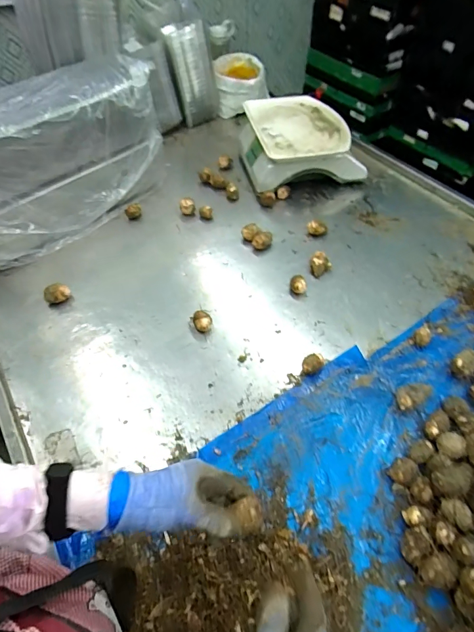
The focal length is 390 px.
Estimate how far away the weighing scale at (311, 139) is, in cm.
103.2
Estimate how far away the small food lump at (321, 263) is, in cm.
83.4
